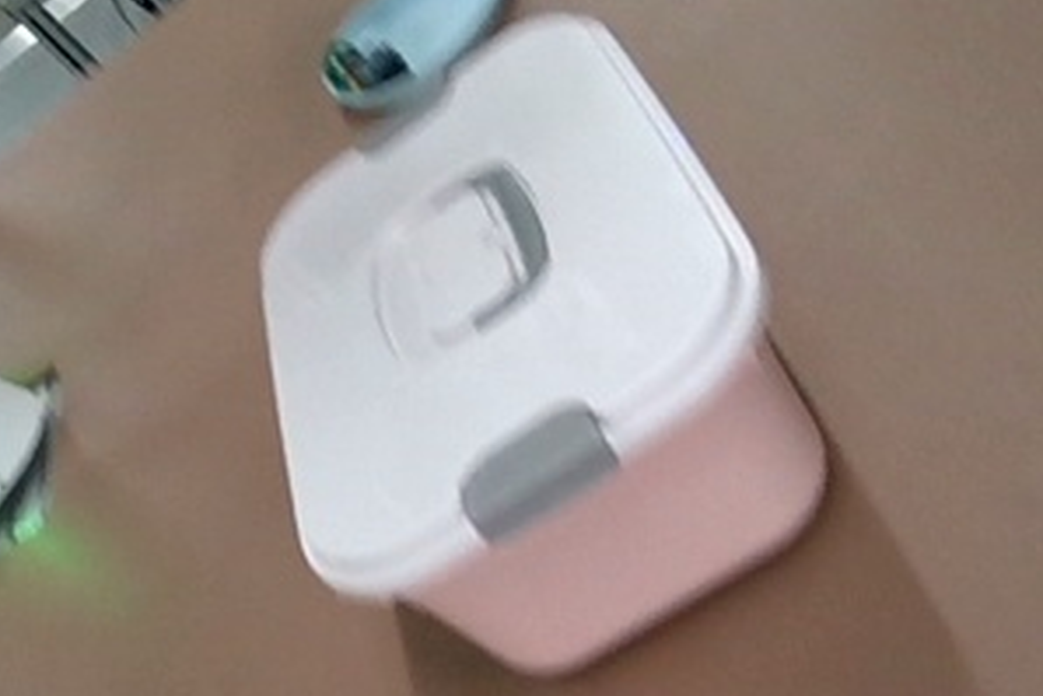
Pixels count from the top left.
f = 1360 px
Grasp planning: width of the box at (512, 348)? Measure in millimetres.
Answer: 229 millimetres
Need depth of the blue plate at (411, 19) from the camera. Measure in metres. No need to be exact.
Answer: 1.17 metres
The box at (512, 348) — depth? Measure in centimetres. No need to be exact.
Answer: 58 centimetres
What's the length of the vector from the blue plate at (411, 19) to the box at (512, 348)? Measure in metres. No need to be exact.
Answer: 0.68 metres
